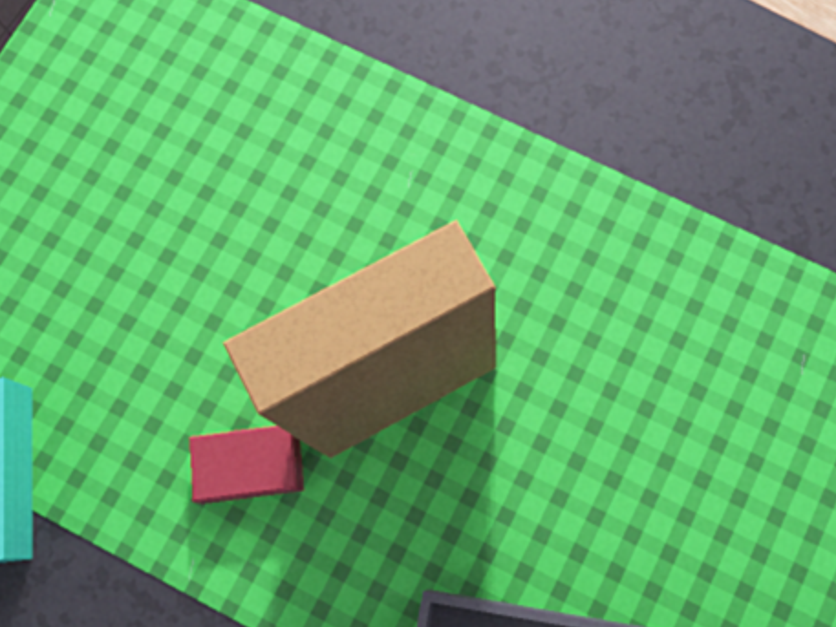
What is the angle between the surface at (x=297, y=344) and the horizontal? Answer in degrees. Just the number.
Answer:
0
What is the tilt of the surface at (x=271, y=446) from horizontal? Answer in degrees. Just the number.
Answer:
0
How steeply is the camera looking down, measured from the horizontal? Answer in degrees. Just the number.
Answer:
75
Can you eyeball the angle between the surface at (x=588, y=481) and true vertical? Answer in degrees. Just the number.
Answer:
90
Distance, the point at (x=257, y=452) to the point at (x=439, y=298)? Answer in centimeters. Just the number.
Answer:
15
